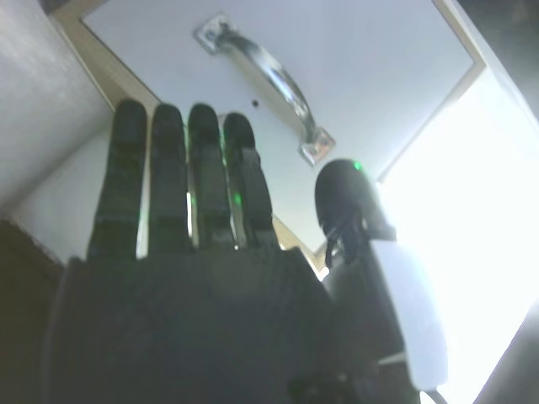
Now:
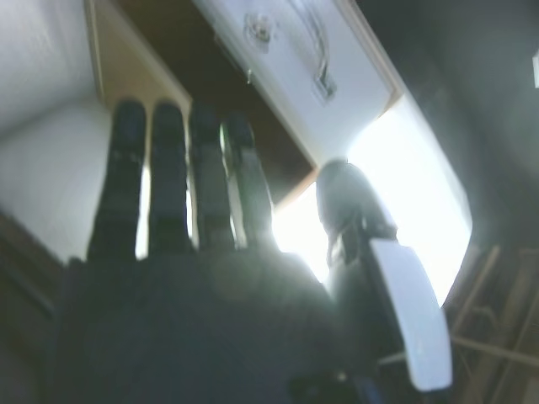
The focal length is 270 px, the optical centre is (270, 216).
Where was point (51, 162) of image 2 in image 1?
[85, 201]
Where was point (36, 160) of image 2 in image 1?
[70, 201]
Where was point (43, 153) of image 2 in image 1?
[75, 193]
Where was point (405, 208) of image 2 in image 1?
[484, 194]
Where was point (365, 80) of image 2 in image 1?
[433, 55]
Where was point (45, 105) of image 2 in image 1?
[66, 146]
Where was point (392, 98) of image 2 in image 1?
[473, 72]
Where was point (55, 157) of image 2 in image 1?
[87, 196]
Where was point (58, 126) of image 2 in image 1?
[84, 162]
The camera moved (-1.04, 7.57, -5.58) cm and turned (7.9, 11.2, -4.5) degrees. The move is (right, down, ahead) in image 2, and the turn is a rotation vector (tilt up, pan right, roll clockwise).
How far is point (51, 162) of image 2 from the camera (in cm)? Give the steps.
Match in image 1: (85, 201)
Lens distortion: too large to triangulate
Depth by eye ≈ 34.7 cm
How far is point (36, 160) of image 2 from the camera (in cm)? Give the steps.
Match in image 1: (70, 201)
Lens distortion: too large to triangulate
Depth by eye ≈ 34.0 cm
